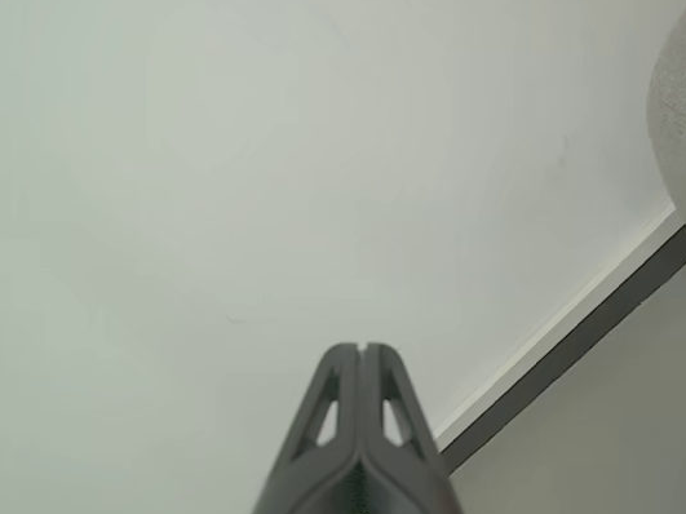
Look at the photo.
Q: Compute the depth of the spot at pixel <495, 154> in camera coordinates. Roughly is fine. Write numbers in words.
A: Six hundred fifty-eight millimetres.
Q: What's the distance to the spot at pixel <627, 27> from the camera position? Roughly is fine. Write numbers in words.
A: Six hundred seven millimetres.
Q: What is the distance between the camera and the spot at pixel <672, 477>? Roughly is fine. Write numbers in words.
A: Five hundred eighty-six millimetres.
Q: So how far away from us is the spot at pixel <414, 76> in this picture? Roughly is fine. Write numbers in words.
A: Six hundred twenty-four millimetres.
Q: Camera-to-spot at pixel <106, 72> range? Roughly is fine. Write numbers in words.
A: Six hundred sixteen millimetres.
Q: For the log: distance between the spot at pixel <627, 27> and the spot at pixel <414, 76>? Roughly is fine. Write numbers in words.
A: Two hundred seven millimetres.
